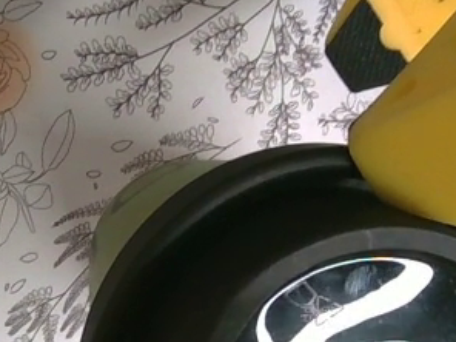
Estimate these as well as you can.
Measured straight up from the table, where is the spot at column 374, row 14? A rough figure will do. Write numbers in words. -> sixty-seven millimetres
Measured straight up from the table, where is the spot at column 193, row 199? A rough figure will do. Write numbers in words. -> one hundred ten millimetres
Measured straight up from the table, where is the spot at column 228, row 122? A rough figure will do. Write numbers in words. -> zero millimetres
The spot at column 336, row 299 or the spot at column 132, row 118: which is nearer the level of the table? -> the spot at column 132, row 118
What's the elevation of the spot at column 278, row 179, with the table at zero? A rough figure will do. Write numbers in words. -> one hundred twelve millimetres
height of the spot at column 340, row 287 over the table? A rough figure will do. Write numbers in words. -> one hundred twenty millimetres
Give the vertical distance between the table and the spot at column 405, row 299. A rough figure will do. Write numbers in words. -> one hundred nineteen millimetres
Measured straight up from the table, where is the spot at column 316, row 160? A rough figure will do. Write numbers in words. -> one hundred eleven millimetres
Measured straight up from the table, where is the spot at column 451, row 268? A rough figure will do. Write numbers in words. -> one hundred twenty-one millimetres
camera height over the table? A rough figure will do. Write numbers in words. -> one hundred ninety-eight millimetres
